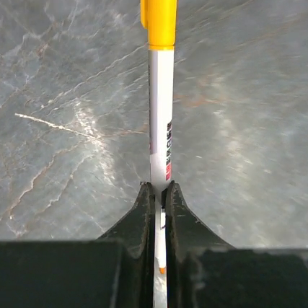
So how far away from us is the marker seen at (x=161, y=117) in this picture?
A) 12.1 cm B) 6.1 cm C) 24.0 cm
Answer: A) 12.1 cm
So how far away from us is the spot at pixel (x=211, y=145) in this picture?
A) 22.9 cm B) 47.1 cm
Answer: A) 22.9 cm
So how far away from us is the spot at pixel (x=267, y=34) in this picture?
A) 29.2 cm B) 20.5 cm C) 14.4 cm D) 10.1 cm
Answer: B) 20.5 cm
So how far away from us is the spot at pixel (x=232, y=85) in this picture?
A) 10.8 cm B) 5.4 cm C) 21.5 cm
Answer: C) 21.5 cm
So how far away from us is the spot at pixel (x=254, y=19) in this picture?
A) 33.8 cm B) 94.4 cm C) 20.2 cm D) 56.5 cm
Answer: C) 20.2 cm
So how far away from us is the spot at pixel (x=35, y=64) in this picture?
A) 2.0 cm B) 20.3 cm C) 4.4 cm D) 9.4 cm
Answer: B) 20.3 cm
